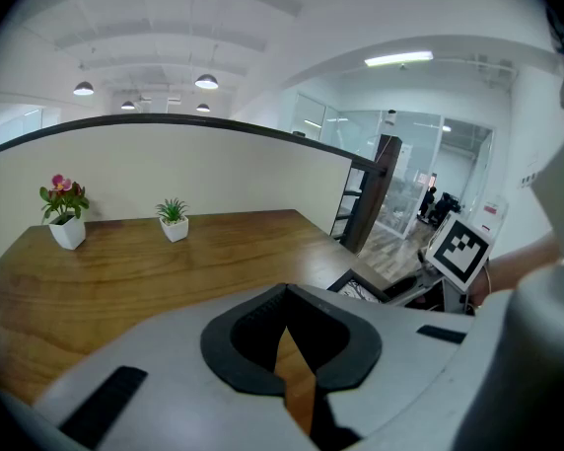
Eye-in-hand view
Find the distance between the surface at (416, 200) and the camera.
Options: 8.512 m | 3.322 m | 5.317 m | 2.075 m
2.075 m
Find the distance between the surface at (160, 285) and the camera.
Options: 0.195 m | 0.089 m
0.195 m
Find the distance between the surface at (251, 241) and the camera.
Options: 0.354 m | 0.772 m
0.354 m
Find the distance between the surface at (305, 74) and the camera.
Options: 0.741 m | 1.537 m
1.537 m
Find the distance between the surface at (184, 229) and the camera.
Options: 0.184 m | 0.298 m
0.298 m
